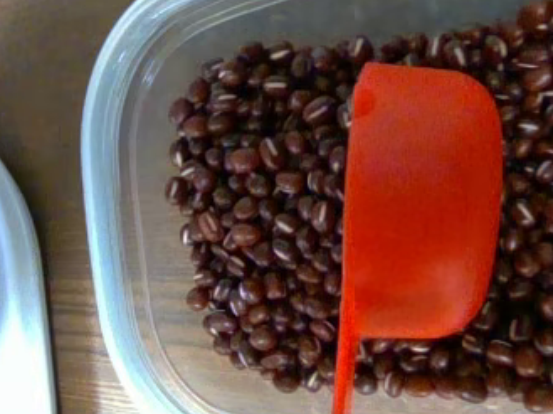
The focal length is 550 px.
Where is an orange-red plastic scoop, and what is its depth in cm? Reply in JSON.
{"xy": [424, 185], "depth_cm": 9.9}
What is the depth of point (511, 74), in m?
0.128
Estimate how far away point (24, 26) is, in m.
0.263
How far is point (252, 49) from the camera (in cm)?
13.6
